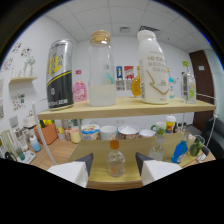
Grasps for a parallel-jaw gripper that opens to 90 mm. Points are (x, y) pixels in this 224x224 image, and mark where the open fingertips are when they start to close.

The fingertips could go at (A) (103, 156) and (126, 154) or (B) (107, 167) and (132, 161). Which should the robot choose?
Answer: A

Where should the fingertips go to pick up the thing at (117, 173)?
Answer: [[104, 157], [126, 152]]

